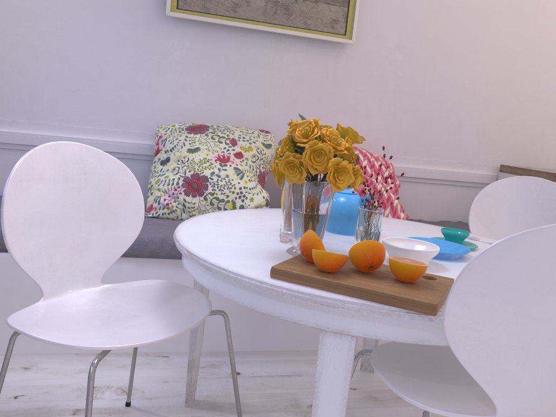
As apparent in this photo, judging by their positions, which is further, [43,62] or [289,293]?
[43,62]

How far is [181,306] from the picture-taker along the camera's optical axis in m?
1.47

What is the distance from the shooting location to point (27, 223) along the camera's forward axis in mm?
1344

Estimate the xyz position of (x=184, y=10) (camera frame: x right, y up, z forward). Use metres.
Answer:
(-0.45, 0.95, 2.62)

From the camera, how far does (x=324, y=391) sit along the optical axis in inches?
43.9

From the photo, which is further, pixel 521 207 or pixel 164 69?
pixel 164 69

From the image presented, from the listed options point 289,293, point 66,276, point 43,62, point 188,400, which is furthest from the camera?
point 43,62

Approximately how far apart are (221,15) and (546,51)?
1.95 meters

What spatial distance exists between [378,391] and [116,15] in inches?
80.9

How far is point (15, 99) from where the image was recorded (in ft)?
8.45

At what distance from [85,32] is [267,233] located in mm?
1608

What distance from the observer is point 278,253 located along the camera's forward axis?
4.48ft

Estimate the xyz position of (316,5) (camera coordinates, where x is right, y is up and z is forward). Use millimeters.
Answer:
(198, 1037, 2767)

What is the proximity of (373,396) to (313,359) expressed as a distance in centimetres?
34

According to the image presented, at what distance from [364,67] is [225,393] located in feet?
6.16

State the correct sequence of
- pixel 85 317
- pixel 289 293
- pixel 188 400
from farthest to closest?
pixel 188 400
pixel 85 317
pixel 289 293

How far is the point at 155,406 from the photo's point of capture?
5.87 feet

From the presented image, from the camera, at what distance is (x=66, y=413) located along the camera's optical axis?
5.59ft

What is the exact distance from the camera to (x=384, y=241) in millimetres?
1393

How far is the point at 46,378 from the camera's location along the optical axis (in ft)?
6.23

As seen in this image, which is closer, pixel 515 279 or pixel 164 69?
pixel 515 279

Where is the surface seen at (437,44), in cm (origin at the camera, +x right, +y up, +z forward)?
(89, 92, 303)

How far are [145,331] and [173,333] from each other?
64mm
